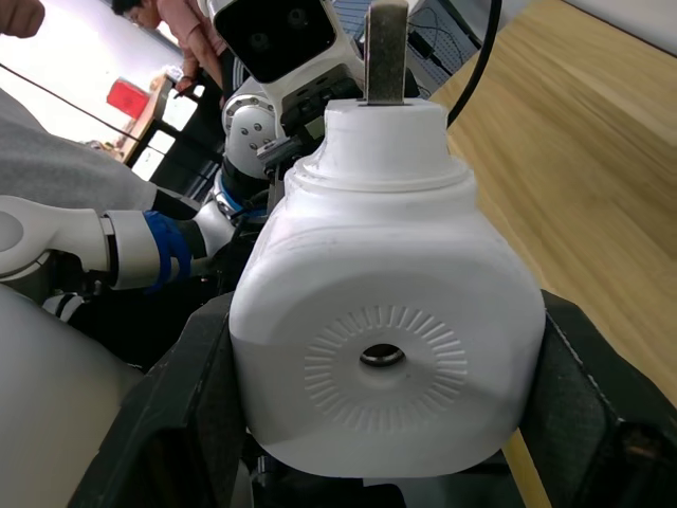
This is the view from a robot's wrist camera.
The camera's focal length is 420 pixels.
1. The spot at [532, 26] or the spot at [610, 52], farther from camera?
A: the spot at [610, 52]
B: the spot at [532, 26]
B
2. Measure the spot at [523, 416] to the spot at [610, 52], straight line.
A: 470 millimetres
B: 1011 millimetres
A
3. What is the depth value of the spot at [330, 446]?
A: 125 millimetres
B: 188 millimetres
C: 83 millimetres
C
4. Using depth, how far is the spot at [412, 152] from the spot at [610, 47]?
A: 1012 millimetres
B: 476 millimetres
B
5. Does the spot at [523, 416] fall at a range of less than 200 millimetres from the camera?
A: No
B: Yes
B
